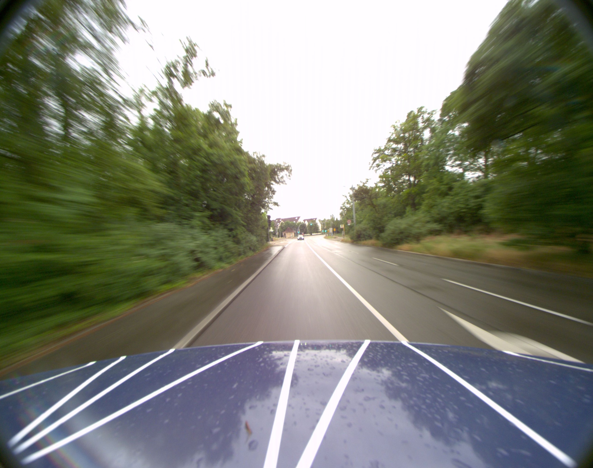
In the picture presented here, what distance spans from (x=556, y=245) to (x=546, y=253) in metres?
0.82

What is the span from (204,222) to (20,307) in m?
7.92

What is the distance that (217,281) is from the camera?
25.0ft

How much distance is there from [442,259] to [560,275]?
4.53 meters

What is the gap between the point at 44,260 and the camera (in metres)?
3.62

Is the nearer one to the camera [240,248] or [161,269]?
[161,269]

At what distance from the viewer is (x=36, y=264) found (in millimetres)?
3619

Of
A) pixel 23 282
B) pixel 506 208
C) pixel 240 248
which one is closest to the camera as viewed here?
pixel 23 282

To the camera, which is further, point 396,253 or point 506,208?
point 396,253

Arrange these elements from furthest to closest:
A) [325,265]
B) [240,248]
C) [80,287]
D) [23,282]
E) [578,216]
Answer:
1. [240,248]
2. [325,265]
3. [578,216]
4. [80,287]
5. [23,282]

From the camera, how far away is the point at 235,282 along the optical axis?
7259 millimetres

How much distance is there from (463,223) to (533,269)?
1435 centimetres

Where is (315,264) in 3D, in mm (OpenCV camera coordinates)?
(973, 1537, 11354)

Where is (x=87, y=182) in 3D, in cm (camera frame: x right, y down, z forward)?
(-480, -122, 475)

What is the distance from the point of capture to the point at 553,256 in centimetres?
760

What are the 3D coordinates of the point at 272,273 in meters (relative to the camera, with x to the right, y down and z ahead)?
(-1.09, 1.64, 9.09)

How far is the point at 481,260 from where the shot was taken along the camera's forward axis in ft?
29.1

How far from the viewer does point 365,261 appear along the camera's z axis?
11789 millimetres

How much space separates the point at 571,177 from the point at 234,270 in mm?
11900

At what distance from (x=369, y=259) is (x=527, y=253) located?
6.80m

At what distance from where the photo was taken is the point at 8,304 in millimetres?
2870

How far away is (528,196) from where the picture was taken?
256 inches

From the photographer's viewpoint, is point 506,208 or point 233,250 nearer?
point 506,208
